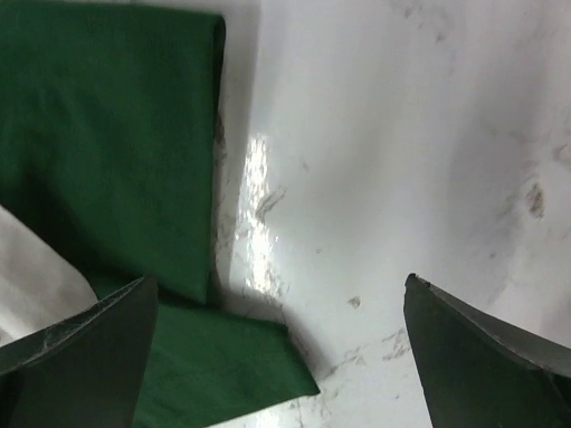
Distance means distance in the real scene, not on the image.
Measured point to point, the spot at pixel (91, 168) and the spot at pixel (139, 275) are 0.05 m apart.
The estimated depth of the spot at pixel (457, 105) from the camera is 0.16 m.
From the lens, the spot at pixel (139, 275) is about 0.21 m away.
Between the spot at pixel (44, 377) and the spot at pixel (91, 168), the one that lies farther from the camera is the spot at pixel (91, 168).
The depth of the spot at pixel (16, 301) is 0.18 m.
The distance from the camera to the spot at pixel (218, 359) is 0.21 m.
